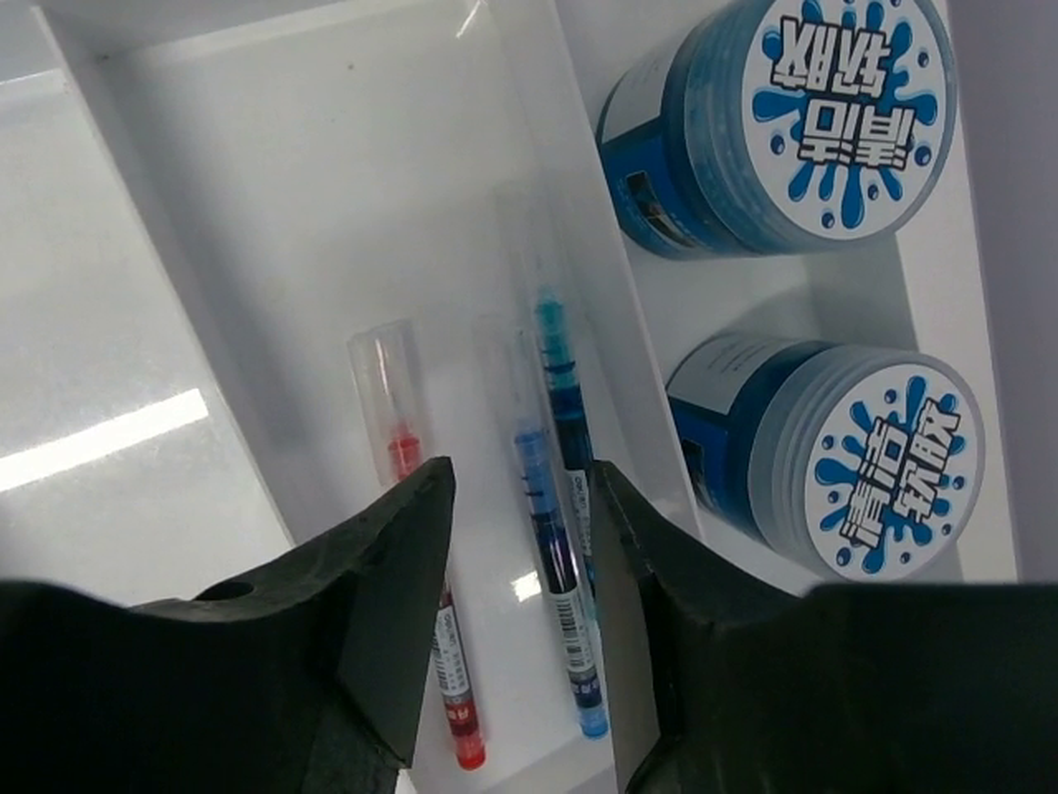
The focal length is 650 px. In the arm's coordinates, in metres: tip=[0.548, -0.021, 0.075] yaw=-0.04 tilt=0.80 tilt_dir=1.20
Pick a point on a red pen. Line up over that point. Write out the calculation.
Red pen: pixel (450, 655)
Spot straight below the gripper: (473, 436)
Error right in the picture: about -0.008 m
Error up in the picture: about -0.067 m
Picture right, in the arm's axes = (cos(yaw), sin(yaw)) = (cos(-0.04), sin(-0.04)) = (0.999, -0.040)
Picture up, in the arm's axes = (-sin(yaw), cos(yaw)) = (0.040, 0.999)
Move = error right * picture right + error up * picture up = -0.008 * (0.999, -0.040) + (-0.067) * (0.040, 0.999) = (-0.011, -0.067) m
New position = tip + move = (0.548, -0.021) + (-0.011, -0.067) = (0.537, -0.088) m
Length of the move = sqrt((-0.011)^2 + (-0.067)^2) = 0.068 m
Lined up before moving (within 0.02 m)? 0.068 >= 0.02, so no
